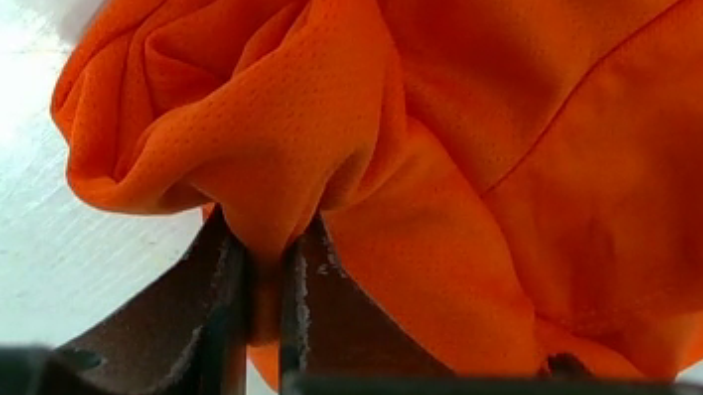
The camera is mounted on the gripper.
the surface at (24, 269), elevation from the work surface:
0.0 centimetres
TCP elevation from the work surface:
2.5 centimetres
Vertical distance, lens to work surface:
13.0 centimetres
